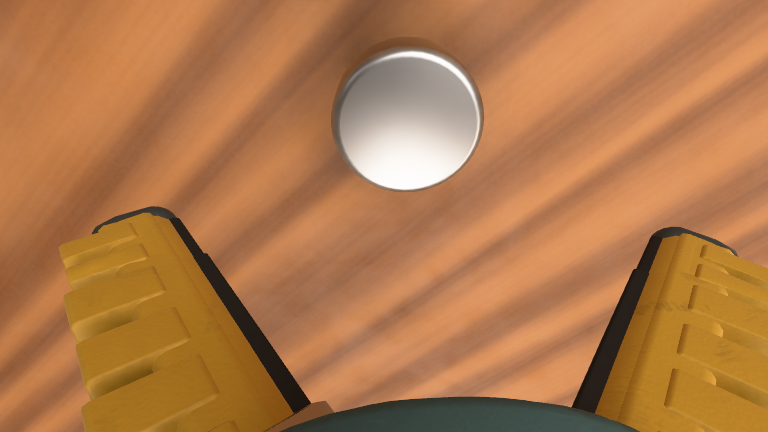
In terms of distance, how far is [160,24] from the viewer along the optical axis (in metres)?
0.199

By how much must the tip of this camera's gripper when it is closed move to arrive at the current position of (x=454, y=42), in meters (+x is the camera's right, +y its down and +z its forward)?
(0.024, -0.092, 0.086)

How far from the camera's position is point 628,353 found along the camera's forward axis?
2.94 inches

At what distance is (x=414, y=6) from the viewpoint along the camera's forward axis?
0.196 metres

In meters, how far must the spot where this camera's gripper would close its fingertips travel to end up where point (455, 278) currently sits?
0.166

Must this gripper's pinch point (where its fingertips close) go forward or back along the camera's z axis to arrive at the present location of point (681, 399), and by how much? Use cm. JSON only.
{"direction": "back", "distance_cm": 5.2}

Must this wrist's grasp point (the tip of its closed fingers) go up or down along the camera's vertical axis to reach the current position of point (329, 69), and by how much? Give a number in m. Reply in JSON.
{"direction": "up", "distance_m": 0.082}

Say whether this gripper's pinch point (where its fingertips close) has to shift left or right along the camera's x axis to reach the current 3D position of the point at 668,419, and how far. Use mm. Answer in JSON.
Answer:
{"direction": "right", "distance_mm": 32}

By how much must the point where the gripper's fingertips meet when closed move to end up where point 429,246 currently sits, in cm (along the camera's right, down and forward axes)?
(1.9, 0.5, 14.7)

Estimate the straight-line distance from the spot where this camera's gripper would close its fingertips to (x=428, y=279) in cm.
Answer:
16.4

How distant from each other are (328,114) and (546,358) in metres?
0.229

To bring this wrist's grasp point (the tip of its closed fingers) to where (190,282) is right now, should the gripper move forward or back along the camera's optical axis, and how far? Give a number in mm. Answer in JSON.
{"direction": "back", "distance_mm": 35}

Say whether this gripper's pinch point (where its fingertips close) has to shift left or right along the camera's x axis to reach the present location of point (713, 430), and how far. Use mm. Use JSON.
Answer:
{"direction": "right", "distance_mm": 38}

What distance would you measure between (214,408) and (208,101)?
7.37 inches

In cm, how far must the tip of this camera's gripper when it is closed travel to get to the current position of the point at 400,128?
7.3

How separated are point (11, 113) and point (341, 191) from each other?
16.6cm

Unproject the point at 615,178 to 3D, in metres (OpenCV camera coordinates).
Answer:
(0.125, -0.020, 0.241)

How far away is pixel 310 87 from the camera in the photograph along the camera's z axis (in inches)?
8.44

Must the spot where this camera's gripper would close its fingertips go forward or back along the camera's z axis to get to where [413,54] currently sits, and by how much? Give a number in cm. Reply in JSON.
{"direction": "forward", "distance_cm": 4.1}

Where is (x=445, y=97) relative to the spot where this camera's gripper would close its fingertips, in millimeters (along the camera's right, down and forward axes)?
(15, -57, 49)
